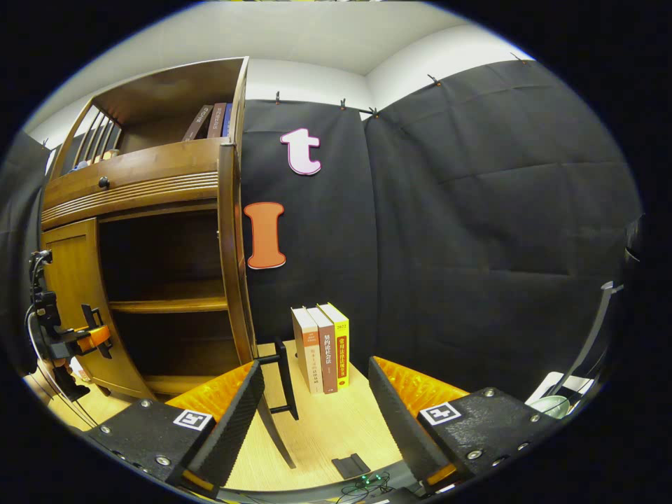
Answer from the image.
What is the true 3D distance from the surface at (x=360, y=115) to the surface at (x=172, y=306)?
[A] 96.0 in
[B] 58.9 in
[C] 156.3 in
B
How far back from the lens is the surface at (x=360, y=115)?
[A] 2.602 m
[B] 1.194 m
B
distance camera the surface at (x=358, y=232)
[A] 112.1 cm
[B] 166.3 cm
A
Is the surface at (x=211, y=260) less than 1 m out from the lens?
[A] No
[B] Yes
B
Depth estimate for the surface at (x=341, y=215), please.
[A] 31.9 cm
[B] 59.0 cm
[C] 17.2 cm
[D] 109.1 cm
D
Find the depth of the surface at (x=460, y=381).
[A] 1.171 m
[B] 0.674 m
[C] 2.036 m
B
